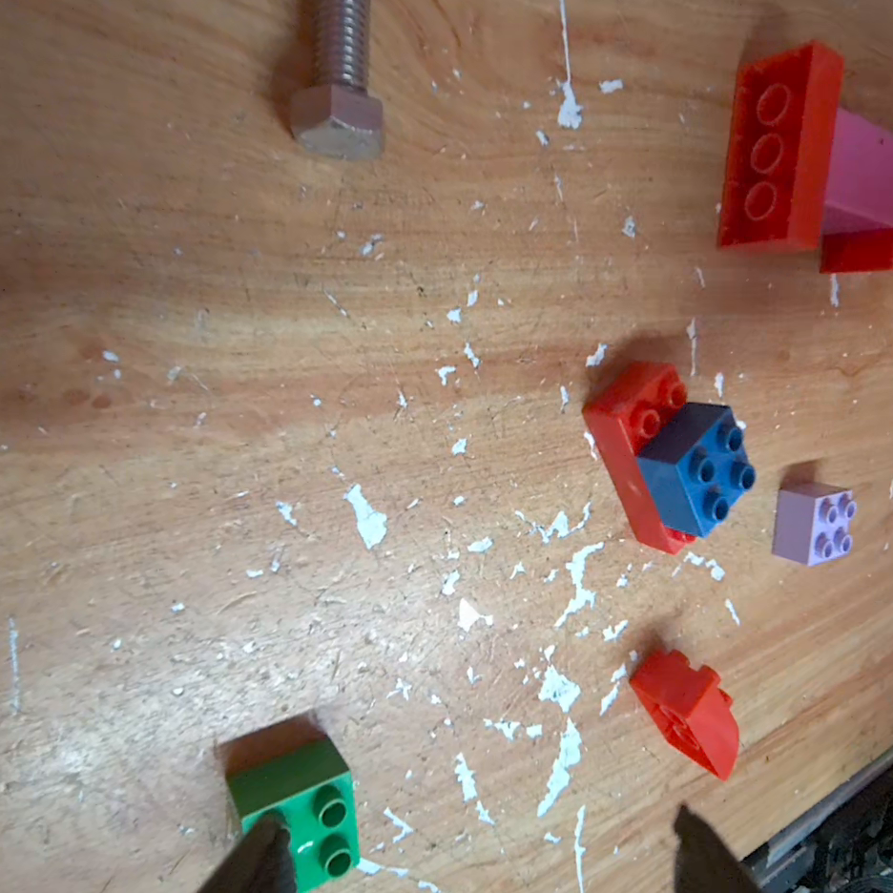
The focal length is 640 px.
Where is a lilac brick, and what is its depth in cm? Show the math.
Location: (815, 509)
Edges: (775, 520), (850, 529)
Size in the image = sqrt((850 - 775)**2 + (529 - 520)**2) = 76 px
True size ~ 3.6 cm
Distance from the camera = focal length * true size / size in the image = 640 * 3.6 / 76 = 30.3 cm
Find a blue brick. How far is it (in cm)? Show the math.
Location: (694, 462)
Edges: (658, 510), (738, 427)
Size in the image = sqrt((738 - 658)**2 + (510 - 427)**2) = 115 px
True size ~ 4.0 cm
Distance from the camera = focal length * true size / size in the image = 640 * 4.0 / 115 = 22.3 cm
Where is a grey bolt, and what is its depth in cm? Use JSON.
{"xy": [338, 115], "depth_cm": 15.0}
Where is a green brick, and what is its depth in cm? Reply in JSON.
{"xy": [300, 783], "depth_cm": 18.2}
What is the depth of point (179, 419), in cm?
16.2
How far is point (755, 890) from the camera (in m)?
0.078
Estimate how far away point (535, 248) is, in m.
0.212
